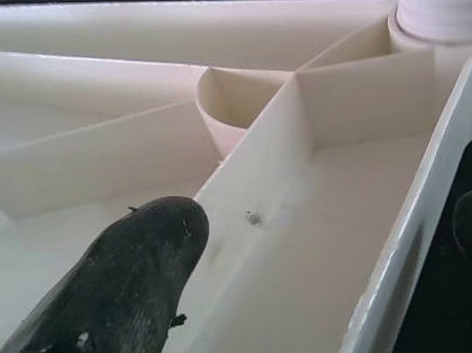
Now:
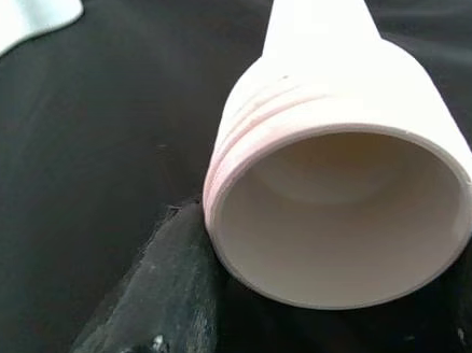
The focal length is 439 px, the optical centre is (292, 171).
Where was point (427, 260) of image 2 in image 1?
out of view
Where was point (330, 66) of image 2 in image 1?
out of view
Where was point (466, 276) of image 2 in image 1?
on the gripper
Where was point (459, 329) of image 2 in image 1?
on the gripper
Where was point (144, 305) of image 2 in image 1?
on the gripper
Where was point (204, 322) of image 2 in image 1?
on the gripper
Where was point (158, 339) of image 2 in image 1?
on the gripper
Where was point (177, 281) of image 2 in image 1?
on the gripper
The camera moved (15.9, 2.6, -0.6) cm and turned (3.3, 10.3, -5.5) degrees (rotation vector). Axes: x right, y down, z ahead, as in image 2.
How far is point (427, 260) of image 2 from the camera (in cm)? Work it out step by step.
In image 1: out of view, so can't triangulate
Depth by eye ~ 7.9 cm
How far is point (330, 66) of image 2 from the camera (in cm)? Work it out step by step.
In image 1: out of view, so can't triangulate
Depth by eye ~ 7.5 cm
